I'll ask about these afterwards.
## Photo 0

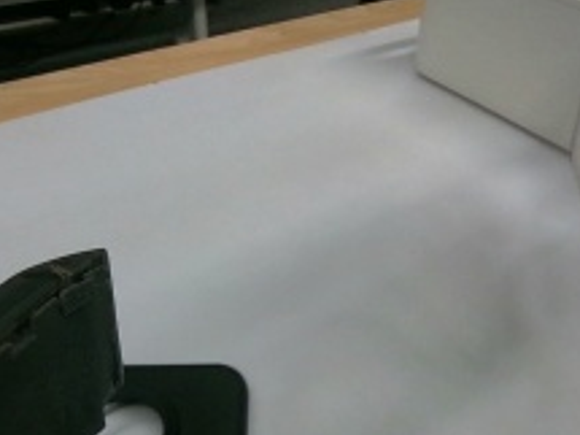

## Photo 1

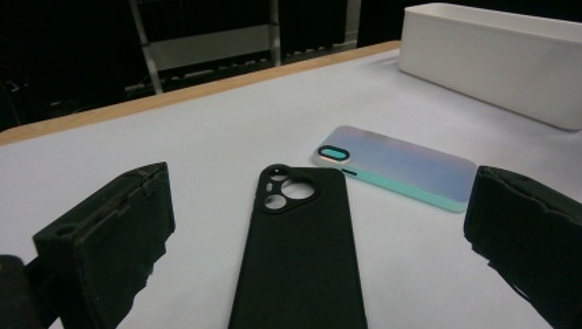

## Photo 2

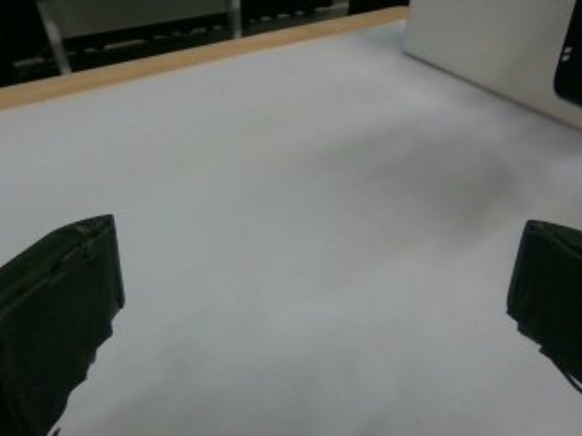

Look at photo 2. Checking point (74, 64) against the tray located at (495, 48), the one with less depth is the tray located at (495, 48).
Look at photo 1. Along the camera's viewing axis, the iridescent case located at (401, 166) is 287 millimetres out.
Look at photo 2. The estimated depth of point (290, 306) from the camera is 203 millimetres.
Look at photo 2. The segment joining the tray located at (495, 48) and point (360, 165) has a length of 202 millimetres.
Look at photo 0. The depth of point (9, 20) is 2032 millimetres.
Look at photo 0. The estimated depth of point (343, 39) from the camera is 518 millimetres.
